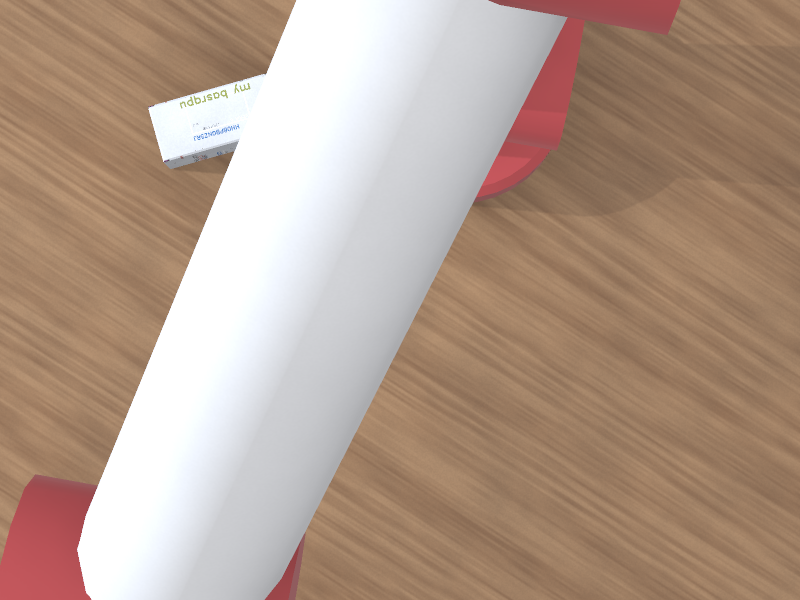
**Question:** Is the box at pixel (204,122) in front of pixel (409,251), as seen from the camera?
**Answer:** no

**Question:** Which is nearer in depth, pixel (417,333) or pixel (466,146)? Tell me briefly.
**Answer:** Pixel (466,146) is closer.

**Question:** Checking: how far is pixel (127,377) from my camera right now? Tell me briefly.
**Answer:** About 43.0 inches.

**Question:** Looking at this photo, what's the depth of pixel (502,149)? Tell me briefly.
**Answer:** It's roughly 41.8 inches from the lens.

